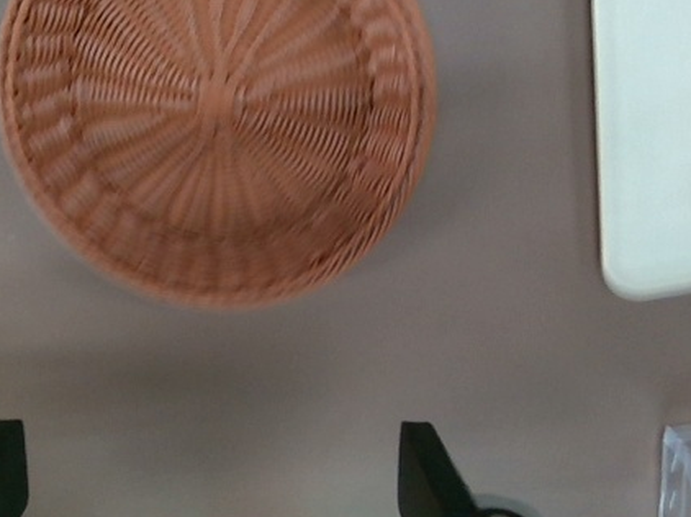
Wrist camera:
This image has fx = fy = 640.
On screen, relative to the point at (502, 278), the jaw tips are lower.
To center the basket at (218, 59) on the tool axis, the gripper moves 1.9 centimetres to the left and 12.2 centimetres up.
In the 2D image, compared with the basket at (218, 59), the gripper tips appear lower.
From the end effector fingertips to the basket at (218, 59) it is 33.8 centimetres.
